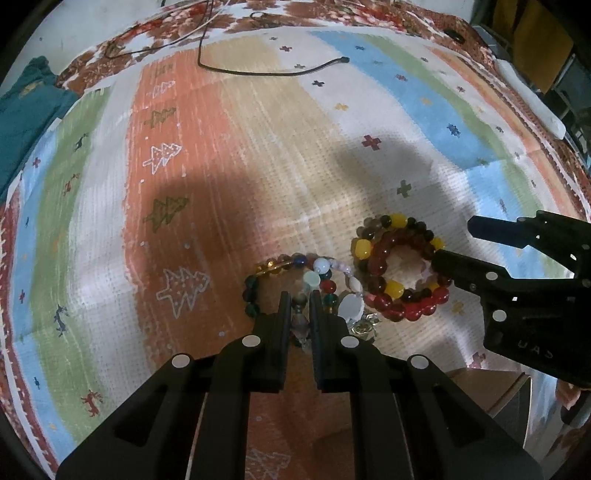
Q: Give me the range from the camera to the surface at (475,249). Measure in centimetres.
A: 16.6
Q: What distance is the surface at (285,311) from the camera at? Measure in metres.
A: 0.099
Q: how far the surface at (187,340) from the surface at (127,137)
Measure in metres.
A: 0.223
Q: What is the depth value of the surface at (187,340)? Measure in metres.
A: 0.127
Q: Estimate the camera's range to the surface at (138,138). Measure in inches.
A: 7.1
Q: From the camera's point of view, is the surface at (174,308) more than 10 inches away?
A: nope
